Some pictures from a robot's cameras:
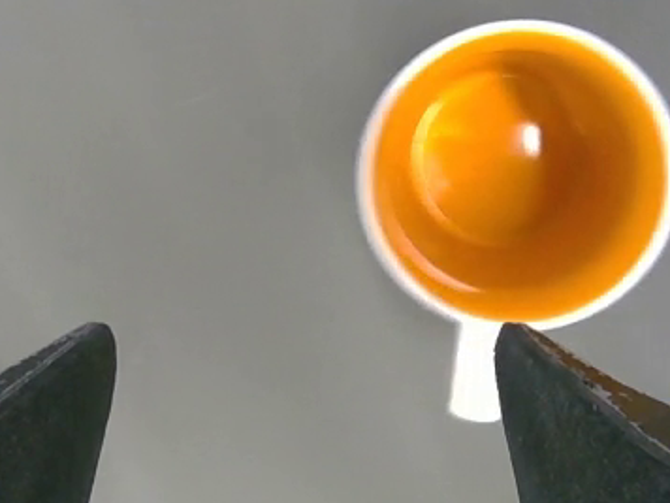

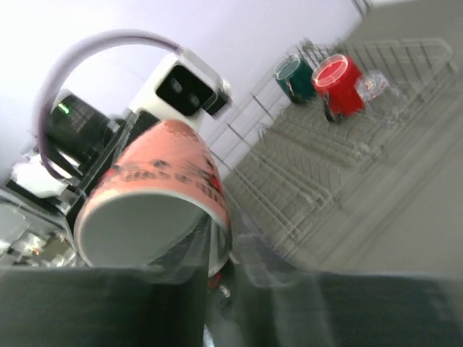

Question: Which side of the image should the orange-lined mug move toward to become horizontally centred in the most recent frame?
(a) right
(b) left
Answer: a

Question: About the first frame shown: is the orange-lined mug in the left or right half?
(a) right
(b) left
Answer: a

